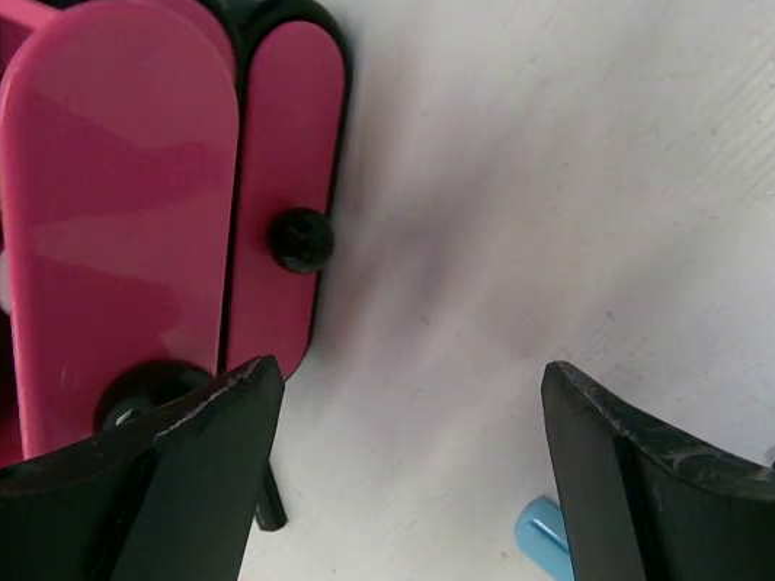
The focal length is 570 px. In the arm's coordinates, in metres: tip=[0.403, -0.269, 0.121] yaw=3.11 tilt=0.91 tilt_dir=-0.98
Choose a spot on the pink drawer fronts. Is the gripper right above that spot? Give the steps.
Pink drawer fronts: at (122, 201)
Where the gripper would land: (566, 313)
Error right in the image ≈ -0.086 m
Error up in the image ≈ 0.044 m
Image right, in the arm's axes = (cos(yaw), sin(yaw)) = (cos(3.11), sin(3.11)) = (-1.000, 0.032)
Image up, in the arm's axes = (-sin(yaw), cos(yaw)) = (-0.032, -1.000)
Move = error right × image right + error up × image up = -0.086 × (-1.000, 0.032) + 0.044 × (-0.032, -1.000) = (0.085, -0.047) m
Target = tip + move = (0.403, -0.269) + (0.085, -0.047) = (0.488, -0.316) m
Distance to move = √(0.085² + (-0.047)²) = 0.097 m
Lined up (within 0.02 m)? 0.097 ≥ 0.02, so no
